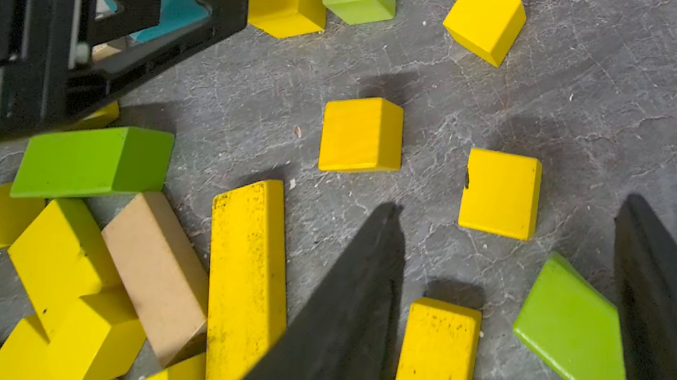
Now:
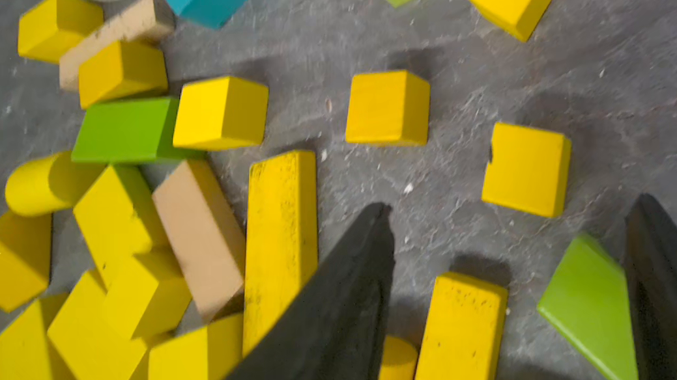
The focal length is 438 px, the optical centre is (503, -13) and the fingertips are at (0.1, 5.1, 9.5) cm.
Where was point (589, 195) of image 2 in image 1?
[559, 216]
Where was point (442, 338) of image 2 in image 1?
[418, 365]
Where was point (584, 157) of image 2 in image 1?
[555, 179]
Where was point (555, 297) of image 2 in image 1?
[529, 316]
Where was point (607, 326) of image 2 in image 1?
[579, 340]
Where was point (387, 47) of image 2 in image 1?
[359, 72]
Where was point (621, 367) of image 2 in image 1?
out of view
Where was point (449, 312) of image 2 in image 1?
[424, 338]
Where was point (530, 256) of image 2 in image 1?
[503, 278]
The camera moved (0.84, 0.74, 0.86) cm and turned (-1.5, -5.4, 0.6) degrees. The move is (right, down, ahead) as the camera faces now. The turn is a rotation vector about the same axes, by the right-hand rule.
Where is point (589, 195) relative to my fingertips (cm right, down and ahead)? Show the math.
Match in image 1: (559, 216)
Lens distortion: small
Without the rotation = (559, 216) rotated by (1.5, 5.4, -0.6) degrees = (603, 204)
Disparity in x = 603 - 589 = 14 px
Pixels from centre = 603 - 503 = 100 px
Depth = (focal length * move right - pixels from centre * move ahead) / disparity = (438 * 0.84 - 100 * 0.86) / 14 = (367.92 - 86) / 14 = 281.92 / 14 = 20.1 cm
Right of the camera: about 3.9 cm
Down from the camera: about 8.9 cm
From the fingertips = (right, down, depth) - fingertips = (3.9, 8.9, 20.1) - (0.1, 5.1, 9.5) = (3.8, 3.8, 10.6) cm
Between the fingers? no
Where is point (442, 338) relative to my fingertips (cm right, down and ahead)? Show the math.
Match in image 1: (418, 365)
Lens distortion: small
Without the rotation = (418, 365) rotated by (1.5, 5.4, -0.6) degrees = (465, 341)
Disparity in x = 465 - 442 = 23 px
Pixels from centre = 465 - 503 = -38 px
Depth = (focal length * move right - pixels from centre * move ahead) / disparity = (438 * 0.84 - (-38) * 0.86) / 23 = (367.92 - (-32.68)) / 23 = 400.6 / 23 = 17.4 cm
Right of the camera: about -2.4 cm
Down from the camera: about 13.0 cm
From the fingertips = (right, down, depth) - fingertips = (-2.4, 13.0, 17.4) - (0.1, 5.1, 9.5) = (-2.5, 7.9, 7.9) cm
Between the fingers? no
